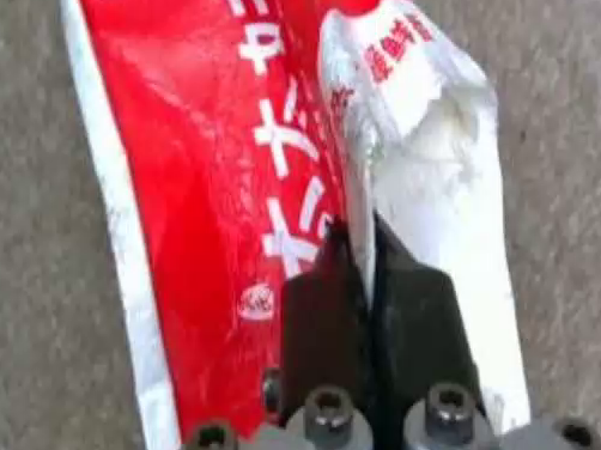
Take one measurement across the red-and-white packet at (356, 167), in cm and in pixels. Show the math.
True span: about 10.3 cm
Endpoints: (105, 201), (496, 149)
Span in the image = sqrt((496 - 105)^2 + (201 - 149)^2) = 394 px
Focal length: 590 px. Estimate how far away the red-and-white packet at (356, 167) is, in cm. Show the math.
Depth = focal length * true span / span in the image = 590 * 10.3 / 394 = 15.4 cm
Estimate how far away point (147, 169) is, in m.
0.150
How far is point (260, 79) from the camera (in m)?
0.152
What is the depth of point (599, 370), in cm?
17.4
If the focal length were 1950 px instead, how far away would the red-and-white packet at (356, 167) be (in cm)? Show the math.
Depth = focal length * true span / span in the image = 1950 * 10.3 / 394 = 51.0 cm
